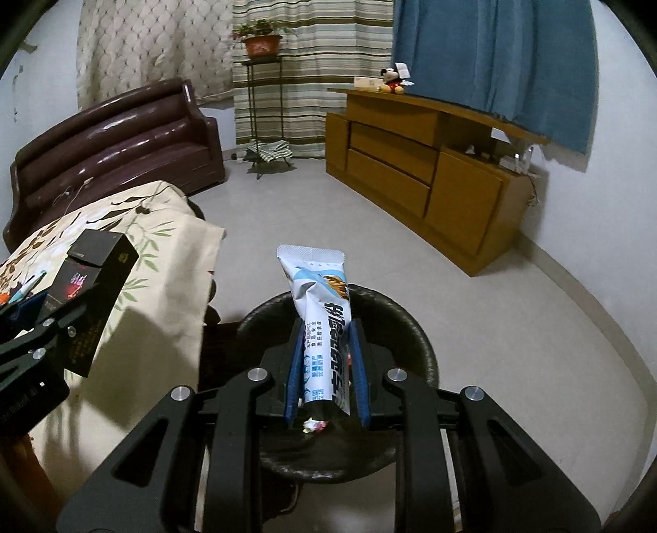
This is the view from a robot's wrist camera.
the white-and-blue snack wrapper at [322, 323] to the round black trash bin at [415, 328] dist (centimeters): 19.9
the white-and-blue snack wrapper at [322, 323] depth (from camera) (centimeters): 11.0
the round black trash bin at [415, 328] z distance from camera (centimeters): 27.5
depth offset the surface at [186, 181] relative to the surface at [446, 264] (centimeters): 42.7
